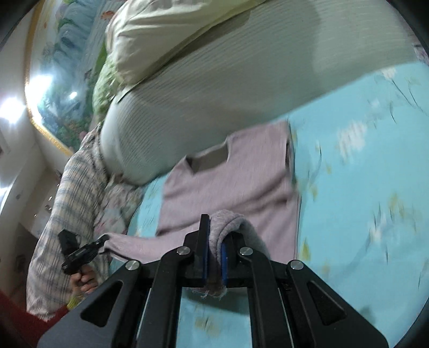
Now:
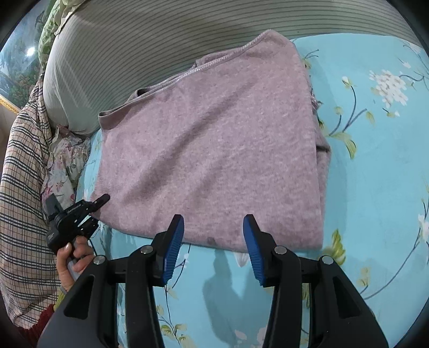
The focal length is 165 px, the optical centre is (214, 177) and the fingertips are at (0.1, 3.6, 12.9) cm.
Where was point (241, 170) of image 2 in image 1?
[246, 214]
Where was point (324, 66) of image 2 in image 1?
[306, 136]
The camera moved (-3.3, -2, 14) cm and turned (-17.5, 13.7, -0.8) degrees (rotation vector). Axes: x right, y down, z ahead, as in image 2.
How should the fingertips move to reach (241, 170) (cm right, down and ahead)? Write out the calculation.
Match in image 1: (246, 214)
Lens distortion: too large to triangulate
Depth ≈ 17.4 cm
Right of the camera = (x − centre x) × depth ÷ focal length = (241 − 214) × 17.4 ÷ 165 = 2.8 cm
Down from the camera = (y − centre y) × depth ÷ focal length = (170 − 177) × 17.4 ÷ 165 = -0.7 cm
Offset = (right, down, depth) − fingertips = (2.8, -0.7, 17.4) − (0.1, 3.6, 12.9) = (2.7, -4.3, 4.5) cm
Between the fingers? no
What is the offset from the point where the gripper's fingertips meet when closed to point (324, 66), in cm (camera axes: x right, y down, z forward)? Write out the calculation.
Match in image 1: (306, 136)
Lens distortion: too large to triangulate
Depth ≈ 14.5 cm
Right of the camera ≈ 14.7 cm
Down from the camera ≈ -14.8 cm
Offset = (right, down, depth) − fingertips = (14.7, -14.8, 14.5) − (0.1, 3.6, 12.9) = (14.6, -18.4, 1.6) cm
Between the fingers? no
